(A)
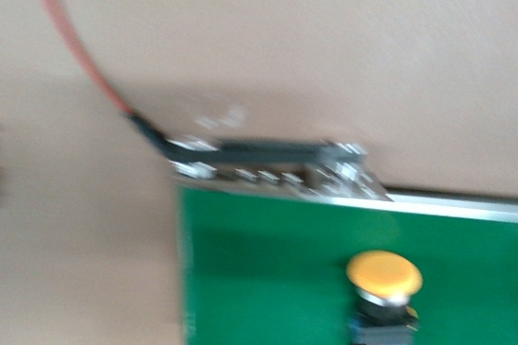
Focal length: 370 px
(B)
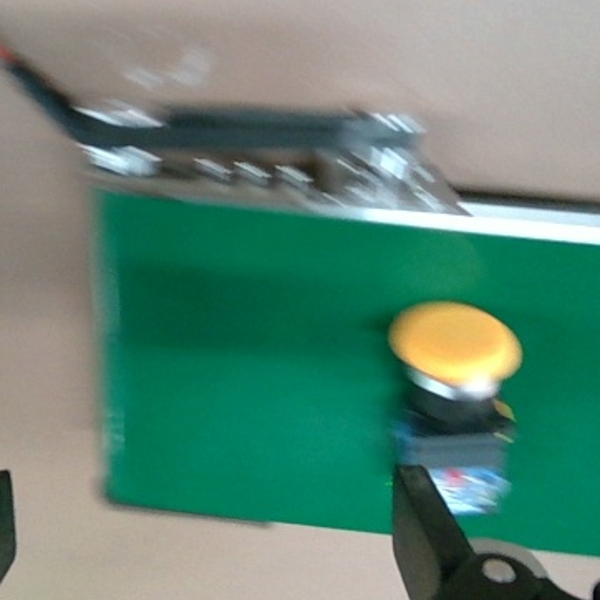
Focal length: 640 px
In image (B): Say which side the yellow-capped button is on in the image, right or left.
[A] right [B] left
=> [A] right
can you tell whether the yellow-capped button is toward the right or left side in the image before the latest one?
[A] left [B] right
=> [B] right
